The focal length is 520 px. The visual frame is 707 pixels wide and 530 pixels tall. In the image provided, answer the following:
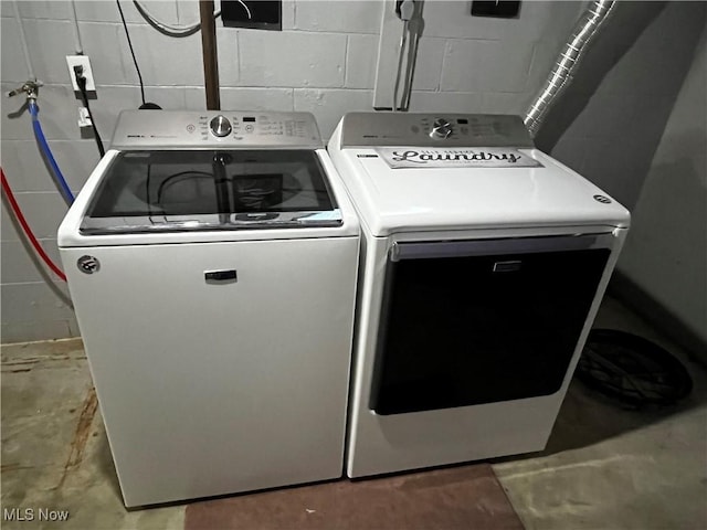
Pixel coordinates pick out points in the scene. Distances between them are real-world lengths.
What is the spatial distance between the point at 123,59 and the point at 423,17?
3.18 feet

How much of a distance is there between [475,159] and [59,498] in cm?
157

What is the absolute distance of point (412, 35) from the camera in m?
1.73

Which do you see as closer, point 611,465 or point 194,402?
point 194,402

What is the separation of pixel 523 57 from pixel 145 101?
1317 mm

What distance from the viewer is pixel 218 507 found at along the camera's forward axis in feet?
4.97

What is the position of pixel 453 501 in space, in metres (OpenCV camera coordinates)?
(0.31, 0.73, 1.58)

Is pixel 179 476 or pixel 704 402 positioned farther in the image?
pixel 704 402

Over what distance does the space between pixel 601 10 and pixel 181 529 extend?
2.04m

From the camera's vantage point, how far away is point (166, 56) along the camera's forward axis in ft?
5.34

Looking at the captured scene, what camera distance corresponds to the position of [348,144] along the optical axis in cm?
153

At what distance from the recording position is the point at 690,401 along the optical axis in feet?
6.64

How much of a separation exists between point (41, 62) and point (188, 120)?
503mm

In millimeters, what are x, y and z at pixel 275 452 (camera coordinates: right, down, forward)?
(-224, 539, 1484)

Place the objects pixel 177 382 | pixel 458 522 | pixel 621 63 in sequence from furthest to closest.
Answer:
pixel 621 63 > pixel 458 522 > pixel 177 382

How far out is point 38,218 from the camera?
182cm

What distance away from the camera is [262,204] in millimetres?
1267

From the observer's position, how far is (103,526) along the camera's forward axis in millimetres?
1444

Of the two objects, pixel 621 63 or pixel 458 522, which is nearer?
pixel 458 522

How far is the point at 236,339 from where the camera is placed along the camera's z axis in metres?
1.26

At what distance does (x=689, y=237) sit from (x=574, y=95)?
0.85 m

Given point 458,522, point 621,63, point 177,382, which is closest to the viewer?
point 177,382

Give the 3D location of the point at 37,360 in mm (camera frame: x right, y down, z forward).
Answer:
(-1216, 367, 1981)
